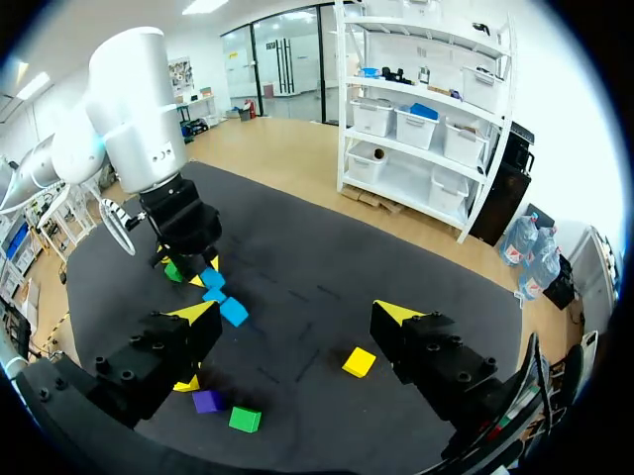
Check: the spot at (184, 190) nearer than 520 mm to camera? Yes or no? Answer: Yes
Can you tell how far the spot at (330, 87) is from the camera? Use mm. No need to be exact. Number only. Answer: 2550
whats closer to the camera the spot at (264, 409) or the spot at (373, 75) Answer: spot at (264, 409)
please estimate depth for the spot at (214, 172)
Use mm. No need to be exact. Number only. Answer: 646
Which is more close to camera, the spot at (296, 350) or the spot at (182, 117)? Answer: spot at (296, 350)
